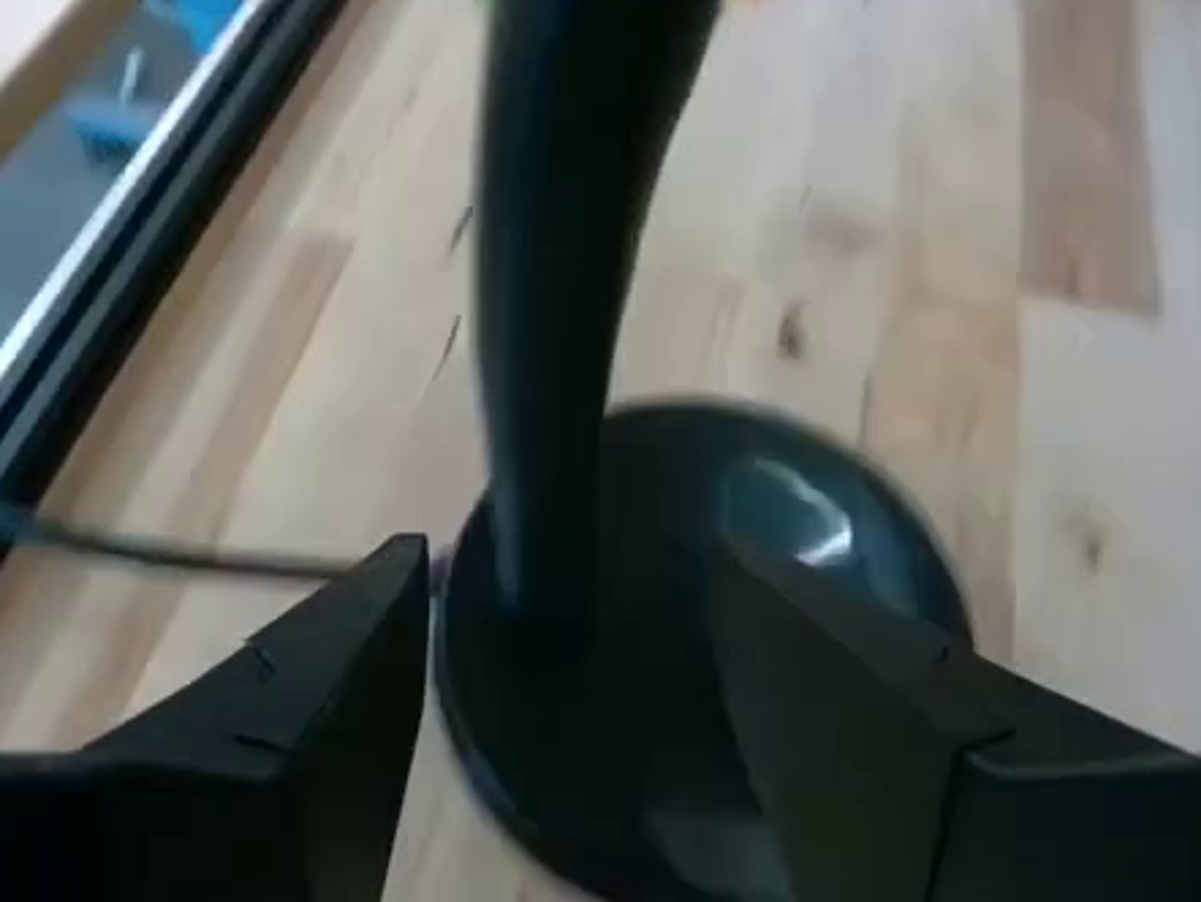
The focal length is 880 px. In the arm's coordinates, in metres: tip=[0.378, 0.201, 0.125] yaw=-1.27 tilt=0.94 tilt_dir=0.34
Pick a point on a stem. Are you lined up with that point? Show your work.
Stem: at (561, 278)
Spot straight below the gripper: (577, 755)
Gap right in the picture ≈ -0.002 m
Gap up in the picture ≈ 0.021 m
Picture right, in the arm's axes = (cos(yaw), sin(yaw)) = (cos(-1.27), sin(-1.27)) = (0.296, -0.955)
Picture up, in the arm's axes = (-sin(yaw), cos(yaw)) = (0.955, 0.296)
Move = gap right · picture right + gap up · picture up = -0.002 · (0.296, -0.955) + 0.021 · (0.955, 0.296) = (0.019, 0.008) m
Target = tip + move = (0.378, 0.201) + (0.019, 0.008) = (0.397, 0.209) m
Length of the move = √(0.019² + 0.008²) = 0.021 m
Lined up (within 0.02 m)? 0.021 ≥ 0.02, so no
